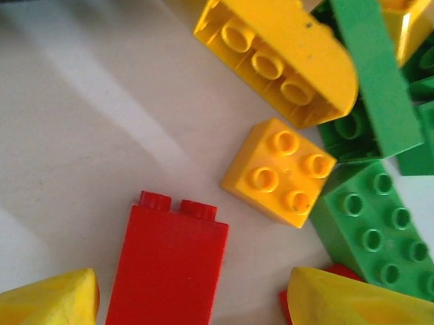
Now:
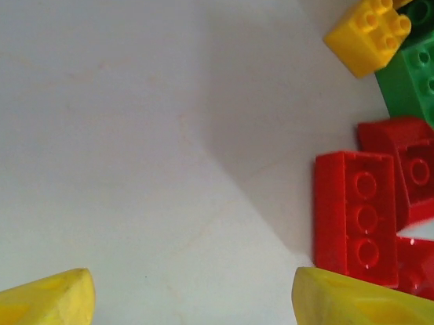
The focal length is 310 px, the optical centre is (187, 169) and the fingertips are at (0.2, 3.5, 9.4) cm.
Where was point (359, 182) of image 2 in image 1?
out of view
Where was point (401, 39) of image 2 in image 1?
[321, 182]
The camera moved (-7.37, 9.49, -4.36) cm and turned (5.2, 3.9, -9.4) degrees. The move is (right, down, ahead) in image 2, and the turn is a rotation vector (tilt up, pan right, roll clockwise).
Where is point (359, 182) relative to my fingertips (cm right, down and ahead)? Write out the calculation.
Match in image 1: out of view, so can't triangulate
Estimated depth ~ 14.9 cm
Right of the camera ~ 8.4 cm
Down from the camera ~ 0.7 cm
Offset = (right, down, depth) - fingertips = (8.4, 0.7, 14.9) - (0.2, 3.5, 9.4) = (8.2, -2.8, 5.5) cm
Between the fingers? no
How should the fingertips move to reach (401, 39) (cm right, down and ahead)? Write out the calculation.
Match in image 1: (321, 182)
Lens distortion: small
Corrected for the turn = (321, 182) rotated by (-5.2, -3.9, 9.4) degrees = (292, 229)
Parallax in y = 229 - 39 = 190 px
Pixels from centre = 229 - 169 = 60 px
Depth = (focal length * move down - pixels from centre * move ahead) / parallax = (310 * 9.49 - 60 * (-4.36)) / 190 = (2941.9 - (-261.6)) / 190 = 3203.5 / 190 = 16.9 cm
Right of the camera ~ 11.8 cm
Down from the camera ~ -7.2 cm
Offset = (right, down, depth) - fingertips = (11.8, -7.2, 16.9) - (0.2, 3.5, 9.4) = (11.6, -10.7, 7.5) cm
Between the fingers? no
